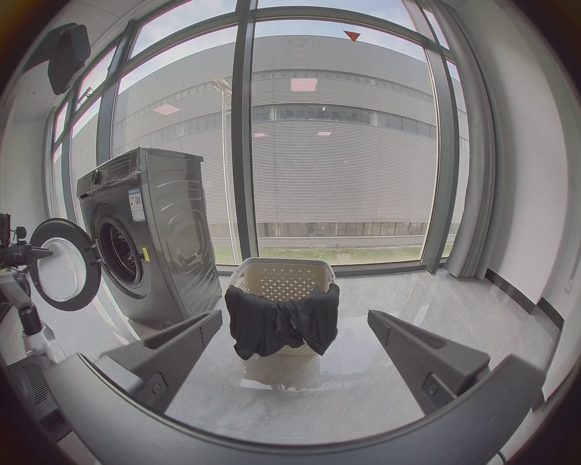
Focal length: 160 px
The Euclidean distance from the laundry basket at pixel 282,282 to the point at 331,260 measures 57.3 centimeters.
The distance from the point at 342,268 to the point at 170,268 is 108.3 centimeters.
From the camera's viewpoint, the closer of the point at 342,268 and the laundry basket at pixel 282,282 is the laundry basket at pixel 282,282.
The point at 170,268 lies at roughly 49.3 centimeters from the camera.
Of the two, the point at 331,260 and the point at 291,176, the farther is the point at 331,260.
The point at 150,274 and the point at 378,272 differ in depth, and the closer of them is the point at 150,274.
The point at 357,226 is at a depth of 107.9 centimeters.
